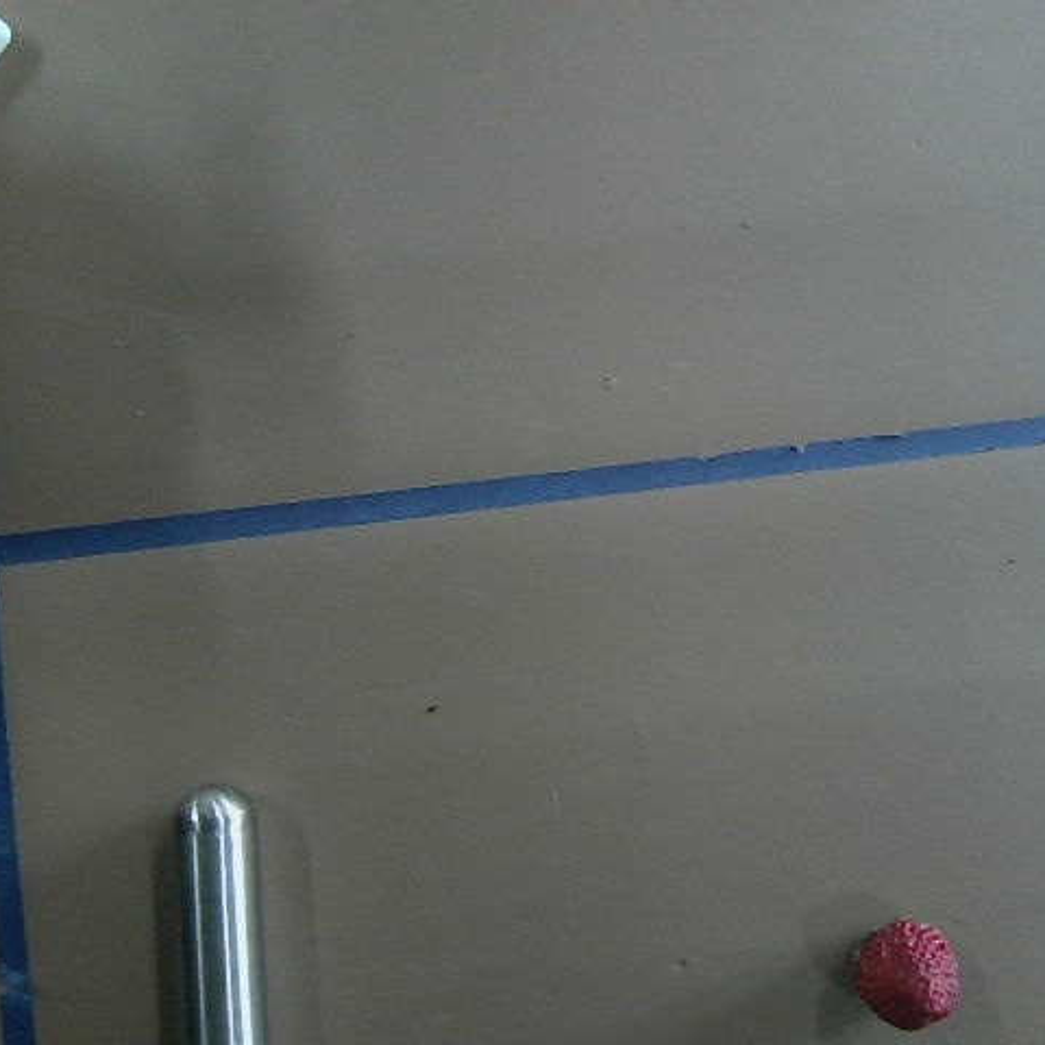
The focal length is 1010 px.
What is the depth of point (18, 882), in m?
0.31
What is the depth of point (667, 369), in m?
0.34
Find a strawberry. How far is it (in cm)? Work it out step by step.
Pixel: (904, 963)
Edge pixels: (856, 974), (959, 974)
Span in pixels = 959 - 856 = 103 px
Actual span ≈ 3.1 cm
Distance = focal length · actual span / span in pixels = 1010 · 3.1 / 103 = 30.4 cm
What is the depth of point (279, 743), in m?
0.32
